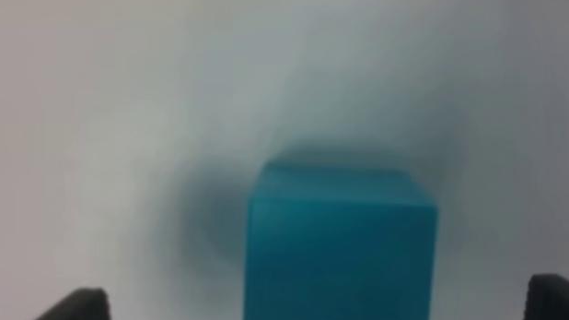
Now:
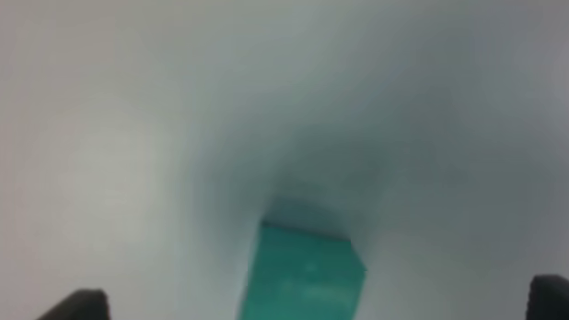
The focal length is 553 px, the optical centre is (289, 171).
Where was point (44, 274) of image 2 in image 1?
out of view
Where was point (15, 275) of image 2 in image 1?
out of view
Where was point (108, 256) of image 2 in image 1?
out of view
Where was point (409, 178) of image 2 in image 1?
out of view
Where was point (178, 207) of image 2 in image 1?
out of view
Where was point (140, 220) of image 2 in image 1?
out of view
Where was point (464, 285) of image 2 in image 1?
out of view
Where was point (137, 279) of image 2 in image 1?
out of view
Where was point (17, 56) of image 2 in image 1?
out of view
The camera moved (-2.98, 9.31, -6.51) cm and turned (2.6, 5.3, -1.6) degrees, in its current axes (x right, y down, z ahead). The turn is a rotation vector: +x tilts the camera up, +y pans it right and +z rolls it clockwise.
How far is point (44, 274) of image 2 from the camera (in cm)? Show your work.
Same point in image 1: out of view, so can't triangulate
Depth ≈ 23.4 cm
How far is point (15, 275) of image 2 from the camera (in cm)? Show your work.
Same point in image 1: out of view, so can't triangulate
Depth ≈ 23.3 cm
